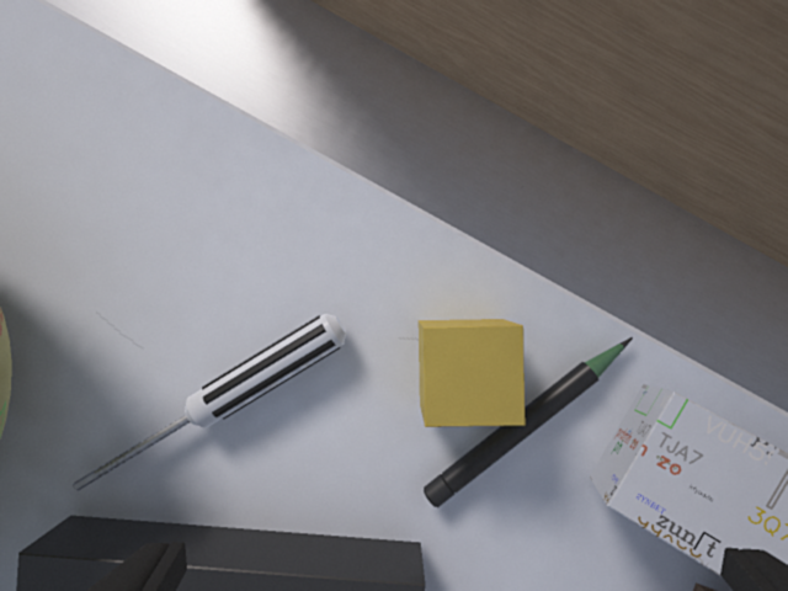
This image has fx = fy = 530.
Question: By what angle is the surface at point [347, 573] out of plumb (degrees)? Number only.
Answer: 2

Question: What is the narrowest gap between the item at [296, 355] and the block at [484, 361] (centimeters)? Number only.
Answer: 3

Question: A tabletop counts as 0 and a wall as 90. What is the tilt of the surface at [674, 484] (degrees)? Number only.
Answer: 15

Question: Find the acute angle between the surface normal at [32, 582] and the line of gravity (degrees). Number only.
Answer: 0

